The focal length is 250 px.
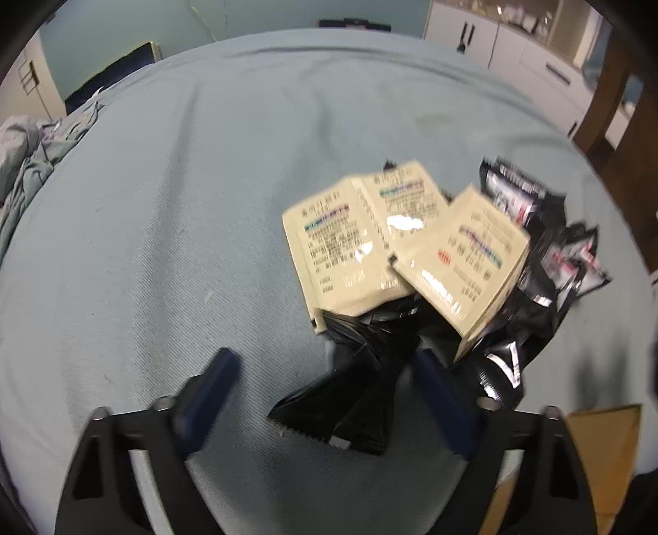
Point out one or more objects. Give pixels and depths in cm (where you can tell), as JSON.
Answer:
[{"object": "box", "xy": [604, 444]}, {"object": "black packet", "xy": [341, 399], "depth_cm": 9.4}, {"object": "pale blue bed sheet", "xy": [164, 205], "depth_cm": 14.9}]

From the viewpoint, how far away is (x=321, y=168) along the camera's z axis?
0.551ft

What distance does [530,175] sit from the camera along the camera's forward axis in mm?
199

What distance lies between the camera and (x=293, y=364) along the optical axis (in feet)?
0.383

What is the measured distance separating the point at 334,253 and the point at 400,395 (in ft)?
0.257

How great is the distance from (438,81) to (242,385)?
458mm

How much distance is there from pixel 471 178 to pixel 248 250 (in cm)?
18.7

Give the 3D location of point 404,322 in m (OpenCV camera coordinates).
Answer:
(0.037, 0.019, 0.114)

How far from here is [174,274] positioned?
0.130 meters

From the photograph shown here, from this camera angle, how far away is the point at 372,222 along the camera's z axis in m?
0.122

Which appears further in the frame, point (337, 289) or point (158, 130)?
point (158, 130)

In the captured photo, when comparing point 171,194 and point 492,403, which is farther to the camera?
point 171,194

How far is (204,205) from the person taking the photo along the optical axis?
0.151 m

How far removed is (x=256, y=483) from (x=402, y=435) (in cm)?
7.6

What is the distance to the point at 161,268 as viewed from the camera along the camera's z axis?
131 millimetres

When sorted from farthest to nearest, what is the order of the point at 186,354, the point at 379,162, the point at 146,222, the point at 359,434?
1. the point at 379,162
2. the point at 146,222
3. the point at 186,354
4. the point at 359,434

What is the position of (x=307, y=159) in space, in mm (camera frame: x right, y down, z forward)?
(-13, -90, 172)

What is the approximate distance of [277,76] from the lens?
0.243m
